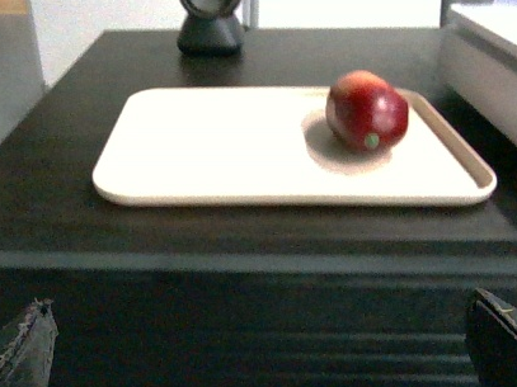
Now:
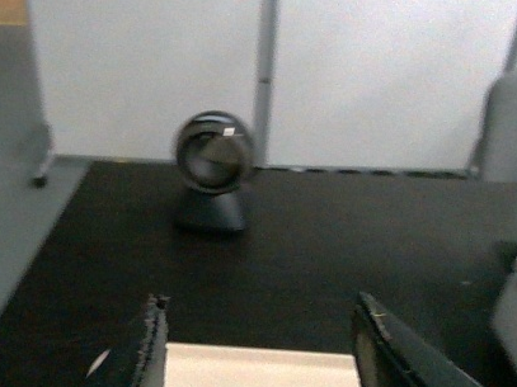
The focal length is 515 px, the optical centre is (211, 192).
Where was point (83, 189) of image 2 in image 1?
[99, 42]
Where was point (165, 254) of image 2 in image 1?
[174, 65]
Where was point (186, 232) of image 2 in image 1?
[189, 56]
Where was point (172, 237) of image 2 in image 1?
[178, 58]
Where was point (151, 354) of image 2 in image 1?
on the gripper
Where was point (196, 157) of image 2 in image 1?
out of view
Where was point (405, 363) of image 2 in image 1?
on the gripper
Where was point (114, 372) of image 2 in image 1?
on the gripper
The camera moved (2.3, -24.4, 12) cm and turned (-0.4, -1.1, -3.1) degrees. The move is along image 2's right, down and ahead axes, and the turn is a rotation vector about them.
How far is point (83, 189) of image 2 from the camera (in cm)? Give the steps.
Match in image 1: (99, 42)
Lens distortion: small
Without the rotation = (99, 42) rotated by (0.4, 1.1, 3.1) degrees = (117, 33)
Parallax in y = 33 - 189 = -156 px
Pixels from centre = 33 - 192 = -159 px
Depth = (focal length · move down - pixels from centre · move ahead) / parallax = (515 · (-24.4) - (-159) · 12) / (-156) = (-12566 - (-1908)) / (-156) = -10658 / (-156) = 68.3 cm
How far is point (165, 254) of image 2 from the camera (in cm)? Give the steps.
Match in image 1: (174, 65)
Lens distortion: small
Without the rotation = (174, 65) rotated by (0.4, 1.1, 3.1) degrees = (191, 60)
Parallax in y = 60 - 254 = -194 px
Pixels from centre = 60 - 192 = -132 px
Depth = (focal length · move down - pixels from centre · move ahead) / parallax = (515 · (-24.4) - (-132) · 12) / (-194) = (-12566 - (-1584)) / (-194) = -10982 / (-194) = 56.6 cm
